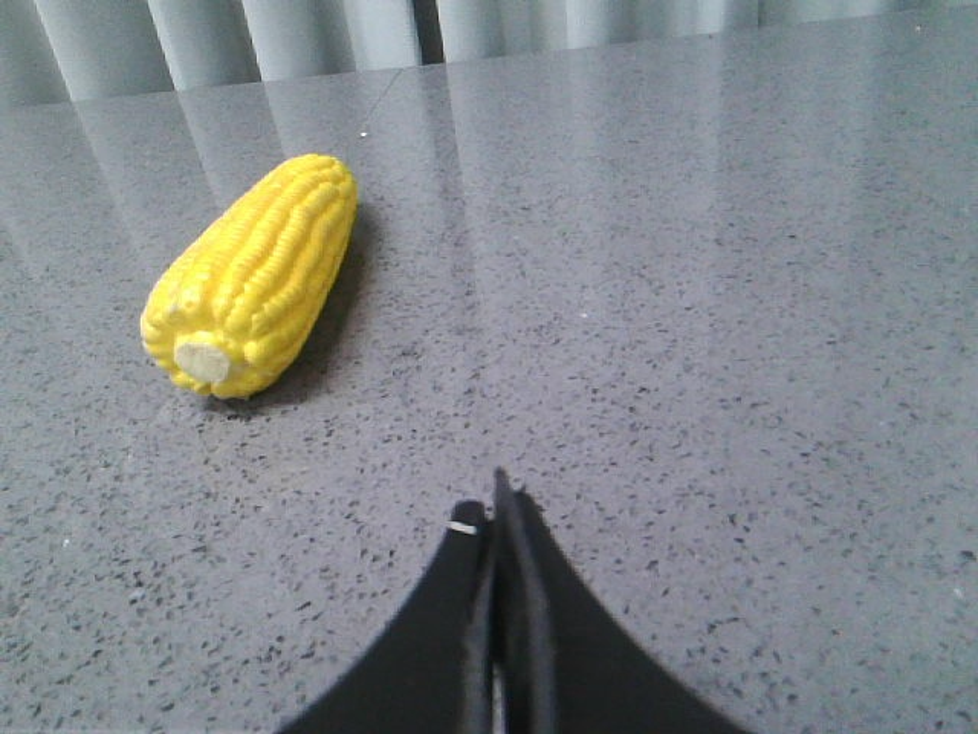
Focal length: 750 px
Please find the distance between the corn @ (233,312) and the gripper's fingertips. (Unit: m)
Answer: About 0.151m.
